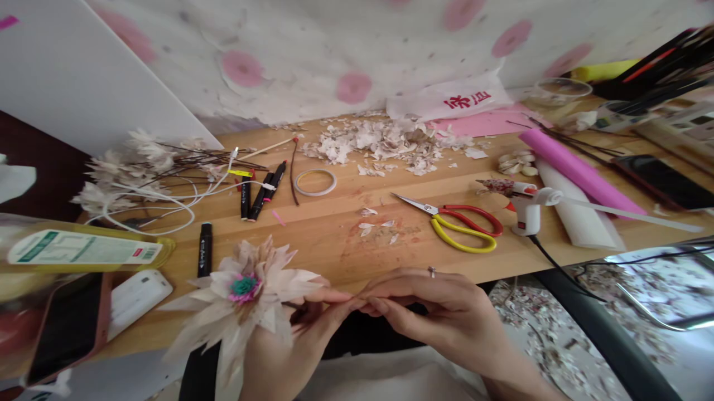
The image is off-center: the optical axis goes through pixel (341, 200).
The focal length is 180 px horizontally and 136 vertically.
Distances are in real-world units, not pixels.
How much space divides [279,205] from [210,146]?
303mm

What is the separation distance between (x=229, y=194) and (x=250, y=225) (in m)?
0.12

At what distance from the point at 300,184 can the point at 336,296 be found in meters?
0.29

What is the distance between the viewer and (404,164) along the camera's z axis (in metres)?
0.40

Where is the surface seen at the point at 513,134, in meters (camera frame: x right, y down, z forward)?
(0.417, -0.214, 0.427)

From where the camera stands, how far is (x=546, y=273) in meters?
0.30

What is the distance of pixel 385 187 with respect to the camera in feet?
1.20

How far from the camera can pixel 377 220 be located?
325 millimetres

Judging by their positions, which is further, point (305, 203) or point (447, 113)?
point (447, 113)

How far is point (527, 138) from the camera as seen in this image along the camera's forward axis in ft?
1.13

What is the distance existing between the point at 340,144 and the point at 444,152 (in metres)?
0.24

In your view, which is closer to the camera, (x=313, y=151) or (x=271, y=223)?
(x=271, y=223)

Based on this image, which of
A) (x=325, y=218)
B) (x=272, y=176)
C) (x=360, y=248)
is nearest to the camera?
(x=360, y=248)

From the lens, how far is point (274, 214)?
345mm

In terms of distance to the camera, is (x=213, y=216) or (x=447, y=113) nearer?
(x=213, y=216)

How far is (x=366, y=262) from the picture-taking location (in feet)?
0.94

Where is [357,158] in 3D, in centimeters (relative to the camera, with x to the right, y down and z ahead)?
(4.0, -13.3, 41.2)

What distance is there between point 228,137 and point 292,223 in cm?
41.3

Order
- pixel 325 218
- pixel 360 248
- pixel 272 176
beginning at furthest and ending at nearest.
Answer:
pixel 272 176 → pixel 325 218 → pixel 360 248

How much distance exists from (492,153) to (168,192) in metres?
0.74

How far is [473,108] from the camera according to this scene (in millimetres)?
428

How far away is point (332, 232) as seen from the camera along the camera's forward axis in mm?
317

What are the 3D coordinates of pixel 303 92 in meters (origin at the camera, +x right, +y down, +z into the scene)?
(-0.092, -0.357, 0.436)
